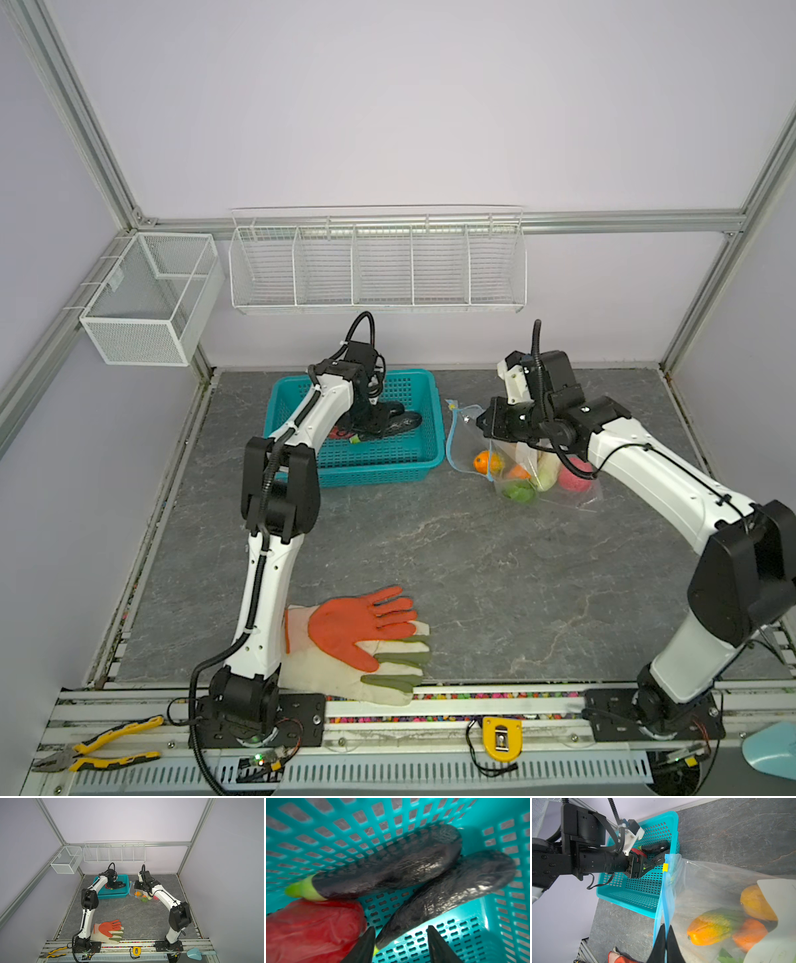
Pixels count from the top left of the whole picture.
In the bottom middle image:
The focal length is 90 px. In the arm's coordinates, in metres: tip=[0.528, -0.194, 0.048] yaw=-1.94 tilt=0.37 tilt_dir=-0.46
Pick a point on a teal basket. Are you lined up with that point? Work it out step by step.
Teal basket: at (501, 926)
Going straight down, the gripper lands at: (398, 932)
Offset right in the picture ≈ 0.126 m
Offset up in the picture ≈ -0.006 m, after correcting for the viewing angle (in raw pixels, the point is above the landing spot)
Picture right, in the arm's axes = (cos(yaw), sin(yaw)) = (cos(-1.94), sin(-1.94)) = (-0.361, -0.933)
Picture up, in the arm's axes = (-sin(yaw), cos(yaw)) = (0.933, -0.361)
Move = offset right × picture right + offset up × picture up = 0.126 × (-0.361, -0.933) + (-0.006) × (0.933, -0.361) = (-0.051, -0.115) m
Goal = tip + move = (0.528, -0.194) + (-0.051, -0.115) = (0.477, -0.309) m
Length of the move = √((-0.051)² + (-0.115)²) = 0.126 m
Lined up (within 0.02 m)? 0.126 ≥ 0.02, so no
